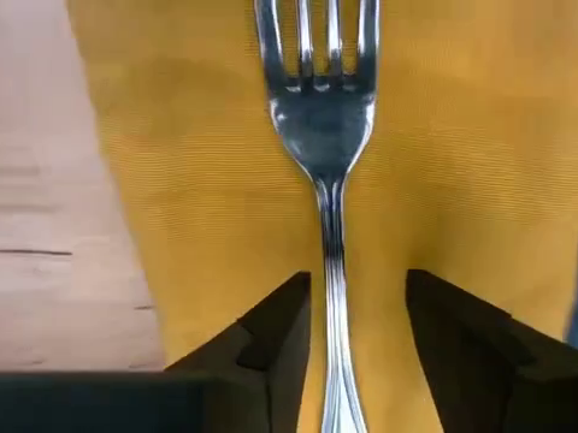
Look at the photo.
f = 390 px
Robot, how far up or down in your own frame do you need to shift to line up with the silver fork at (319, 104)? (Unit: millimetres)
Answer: Up: 49 mm
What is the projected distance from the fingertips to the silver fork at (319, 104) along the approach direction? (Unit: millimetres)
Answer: ~6 mm
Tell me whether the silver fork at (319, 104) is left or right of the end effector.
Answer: Left
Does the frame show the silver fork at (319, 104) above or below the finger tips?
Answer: Above
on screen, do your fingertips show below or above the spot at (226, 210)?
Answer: Below
